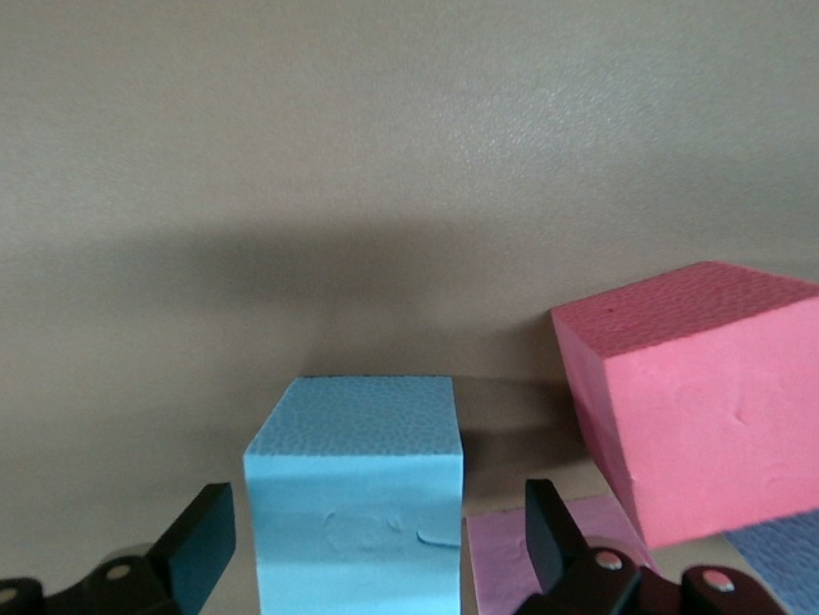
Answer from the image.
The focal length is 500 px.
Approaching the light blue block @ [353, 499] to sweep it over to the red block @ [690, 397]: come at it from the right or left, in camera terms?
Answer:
Left.
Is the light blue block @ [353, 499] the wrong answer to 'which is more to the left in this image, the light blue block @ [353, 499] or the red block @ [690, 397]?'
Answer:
No.
